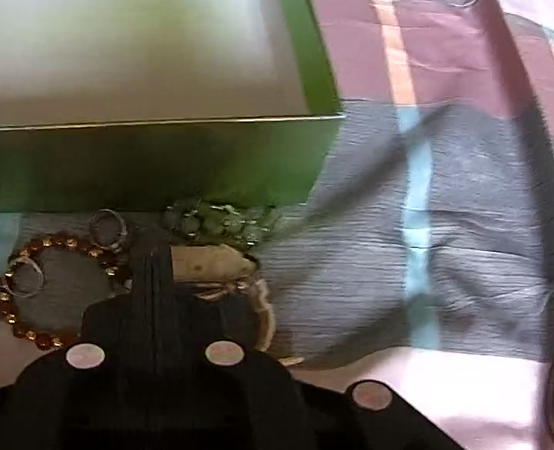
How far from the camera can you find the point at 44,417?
0.210ft

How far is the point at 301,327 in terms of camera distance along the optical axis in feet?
0.69

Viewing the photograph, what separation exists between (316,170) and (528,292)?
0.469 feet

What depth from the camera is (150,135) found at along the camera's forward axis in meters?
0.17

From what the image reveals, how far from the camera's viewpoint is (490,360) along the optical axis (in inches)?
8.26

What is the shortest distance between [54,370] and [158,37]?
9.55 inches

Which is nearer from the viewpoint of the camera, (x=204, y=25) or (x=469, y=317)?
(x=469, y=317)

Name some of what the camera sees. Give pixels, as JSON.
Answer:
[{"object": "cream-coloured bangle", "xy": [222, 264]}]

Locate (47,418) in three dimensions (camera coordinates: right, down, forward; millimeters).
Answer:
(-33, 32, 64)

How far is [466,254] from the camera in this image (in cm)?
23.8

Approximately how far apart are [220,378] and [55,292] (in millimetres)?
145

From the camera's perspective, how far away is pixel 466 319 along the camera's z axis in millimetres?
212

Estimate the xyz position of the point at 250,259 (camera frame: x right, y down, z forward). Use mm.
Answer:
(-12, 15, 216)

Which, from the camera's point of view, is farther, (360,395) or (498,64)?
(498,64)

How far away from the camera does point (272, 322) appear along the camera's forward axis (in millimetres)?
195

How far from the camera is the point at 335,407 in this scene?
0.08m

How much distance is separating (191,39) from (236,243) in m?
0.14

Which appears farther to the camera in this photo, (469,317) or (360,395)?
(469,317)
